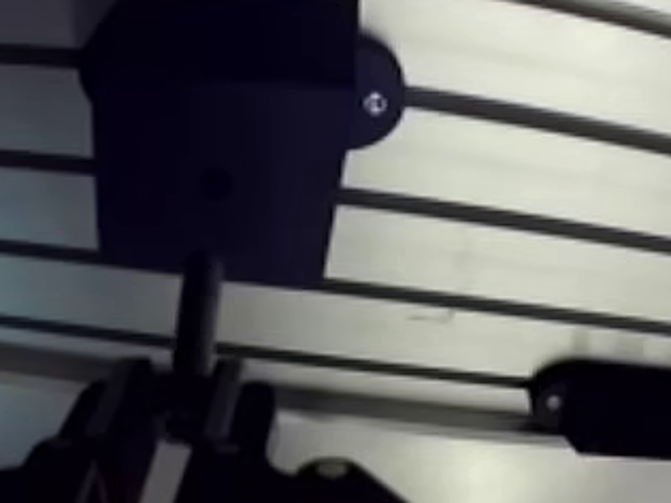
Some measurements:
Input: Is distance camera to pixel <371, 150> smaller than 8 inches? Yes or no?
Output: no
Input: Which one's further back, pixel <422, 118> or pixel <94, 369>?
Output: pixel <94, 369>
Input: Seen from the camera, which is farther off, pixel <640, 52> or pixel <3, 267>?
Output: pixel <3, 267>
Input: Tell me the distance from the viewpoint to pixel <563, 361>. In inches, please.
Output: 15.4 inches
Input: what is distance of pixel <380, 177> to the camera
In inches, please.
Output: 12.7 inches
